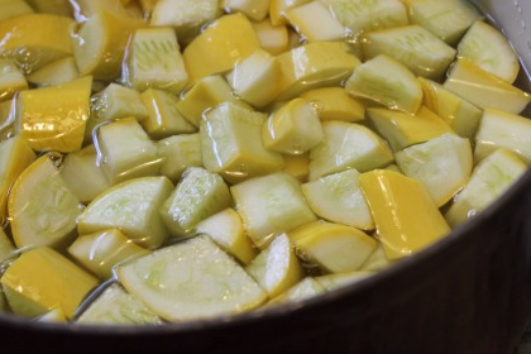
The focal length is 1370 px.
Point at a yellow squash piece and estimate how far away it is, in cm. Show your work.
Location: (46, 283)
Edges: (1, 282), (96, 283)
Size in pixels = √((96 - 1)² + (283 - 282)²) = 95 px
Actual size ≈ 2.6 cm
Depth = focal length × actual size / size in pixels = 1370 × 2.6 / 95 = 37.5 cm
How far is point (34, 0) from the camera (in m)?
0.479
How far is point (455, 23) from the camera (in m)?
0.454
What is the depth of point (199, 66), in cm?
44.5
